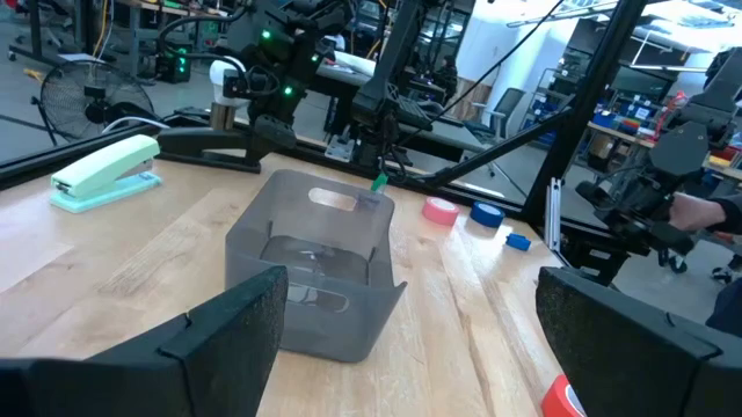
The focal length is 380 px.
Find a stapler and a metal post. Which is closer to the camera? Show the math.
Stapler: pixel (109, 175), depth ≈ 40.2 cm
Metal post: pixel (594, 88), depth ≈ 67.3 cm
Compare the depths: 40.2 < 67.3
Closer: stapler
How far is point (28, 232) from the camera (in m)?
0.334
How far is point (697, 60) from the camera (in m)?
3.666
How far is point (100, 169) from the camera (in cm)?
39.0
